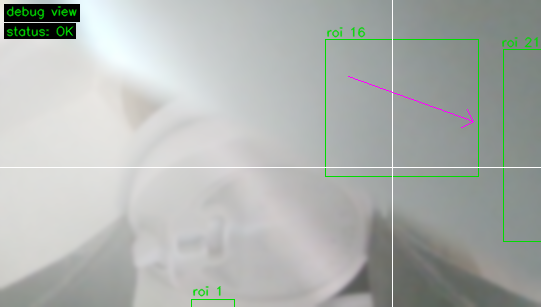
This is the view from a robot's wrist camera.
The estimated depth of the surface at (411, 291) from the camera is 96 mm.
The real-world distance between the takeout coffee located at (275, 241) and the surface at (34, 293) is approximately 69 mm.
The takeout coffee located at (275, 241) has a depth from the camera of 135 mm.
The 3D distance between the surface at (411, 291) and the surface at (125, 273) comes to 67 mm.
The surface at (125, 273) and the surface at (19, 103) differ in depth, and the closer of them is the surface at (125, 273).
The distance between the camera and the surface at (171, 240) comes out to 133 mm.
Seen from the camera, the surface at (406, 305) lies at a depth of 100 mm.
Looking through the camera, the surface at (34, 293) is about 80 mm away.
